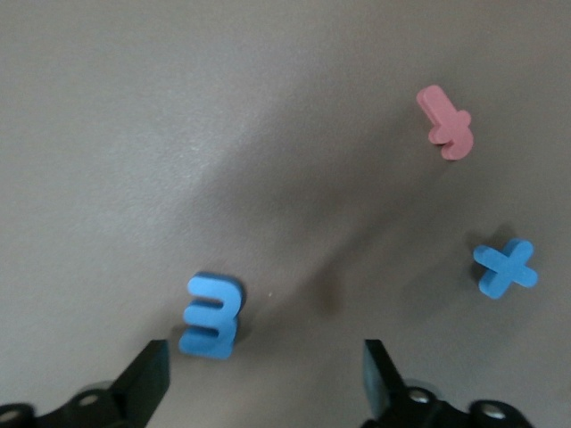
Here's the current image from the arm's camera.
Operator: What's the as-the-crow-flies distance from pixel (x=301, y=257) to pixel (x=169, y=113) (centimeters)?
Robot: 8.6cm
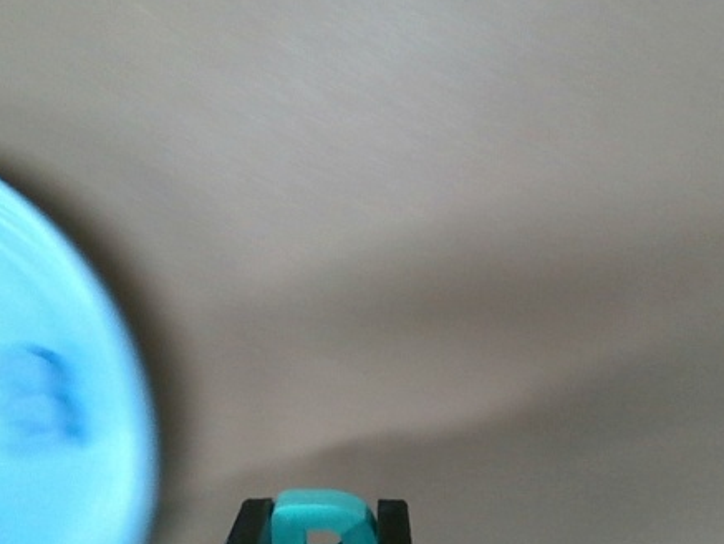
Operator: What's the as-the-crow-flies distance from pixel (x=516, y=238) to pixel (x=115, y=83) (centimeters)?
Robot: 13.6cm
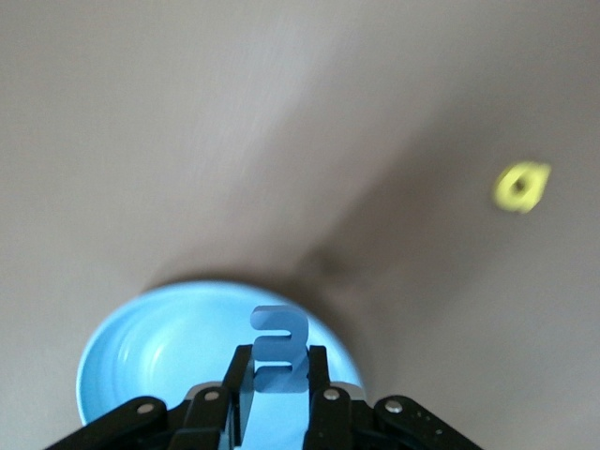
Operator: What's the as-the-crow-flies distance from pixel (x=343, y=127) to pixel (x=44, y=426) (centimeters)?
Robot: 32.9cm
